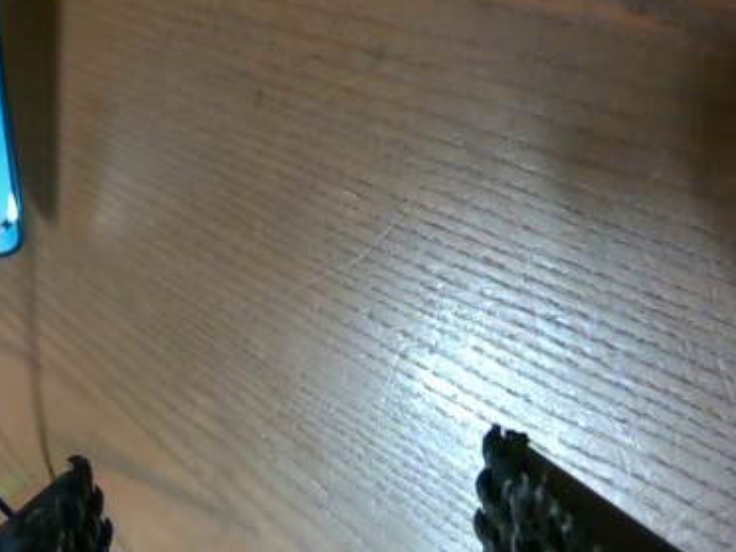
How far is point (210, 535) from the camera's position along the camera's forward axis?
23.6cm

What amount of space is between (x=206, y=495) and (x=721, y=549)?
0.524 ft

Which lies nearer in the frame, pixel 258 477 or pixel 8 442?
pixel 258 477

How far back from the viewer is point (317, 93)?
0.167 m

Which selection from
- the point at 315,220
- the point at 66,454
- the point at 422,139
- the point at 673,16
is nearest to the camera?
the point at 673,16

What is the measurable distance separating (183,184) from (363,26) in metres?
0.078

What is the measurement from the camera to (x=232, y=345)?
8.06 inches

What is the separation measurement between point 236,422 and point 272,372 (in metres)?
0.028

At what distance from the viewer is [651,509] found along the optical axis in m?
0.151

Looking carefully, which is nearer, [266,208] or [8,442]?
[266,208]

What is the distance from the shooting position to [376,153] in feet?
0.535

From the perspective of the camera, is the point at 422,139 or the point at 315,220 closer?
the point at 422,139

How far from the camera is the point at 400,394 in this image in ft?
0.580

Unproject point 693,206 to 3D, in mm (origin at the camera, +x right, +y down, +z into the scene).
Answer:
(61, -13, 133)

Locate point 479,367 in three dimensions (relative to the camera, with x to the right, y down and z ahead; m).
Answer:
(0.027, 0.022, 0.164)

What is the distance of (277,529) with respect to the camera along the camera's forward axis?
0.216 metres

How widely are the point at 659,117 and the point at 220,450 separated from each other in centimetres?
16.6

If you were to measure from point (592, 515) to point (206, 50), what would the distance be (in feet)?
0.515

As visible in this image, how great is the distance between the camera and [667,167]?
0.438 feet

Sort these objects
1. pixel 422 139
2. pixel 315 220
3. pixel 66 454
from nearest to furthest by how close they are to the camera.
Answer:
pixel 422 139 < pixel 315 220 < pixel 66 454

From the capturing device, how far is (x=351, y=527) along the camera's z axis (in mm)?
198

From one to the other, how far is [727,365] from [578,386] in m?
0.029

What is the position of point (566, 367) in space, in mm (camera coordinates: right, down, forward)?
(44, 21, 153)
